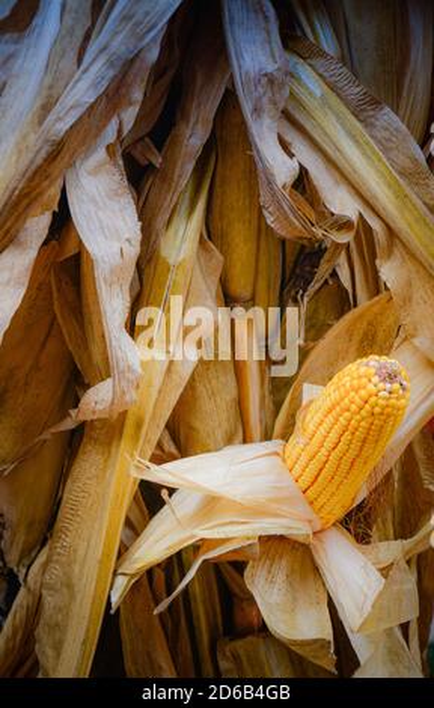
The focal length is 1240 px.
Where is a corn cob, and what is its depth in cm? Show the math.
Pixel: (347, 433)
Edge pixels: (309, 502), (386, 357)
Size in pixels = √((386 - 309)² + (502 - 357)²) = 164 px
True size ≈ 14.0 cm
Depth = focal length · true size / size in pixels = 1240 · 14.0 / 164 = 105.9 cm
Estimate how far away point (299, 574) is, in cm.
112.3
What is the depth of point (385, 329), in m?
1.198
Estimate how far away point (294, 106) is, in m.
1.175
